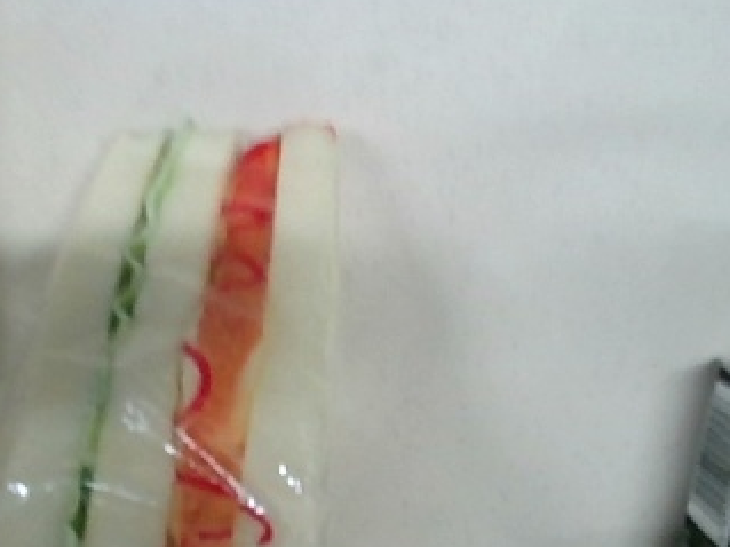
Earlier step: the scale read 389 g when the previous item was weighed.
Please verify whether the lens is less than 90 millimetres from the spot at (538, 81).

No

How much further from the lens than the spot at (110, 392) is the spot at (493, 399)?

It's 65 millimetres farther away.

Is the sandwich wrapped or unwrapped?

Wrapped in clear plastic

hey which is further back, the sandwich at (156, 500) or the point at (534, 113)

Farther: the point at (534, 113)

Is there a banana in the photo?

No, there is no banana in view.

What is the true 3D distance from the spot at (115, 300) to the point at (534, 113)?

Somewhere around 96 millimetres.

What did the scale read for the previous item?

389 g

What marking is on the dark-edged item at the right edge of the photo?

It has a white label with thin dark lines like a barcode.

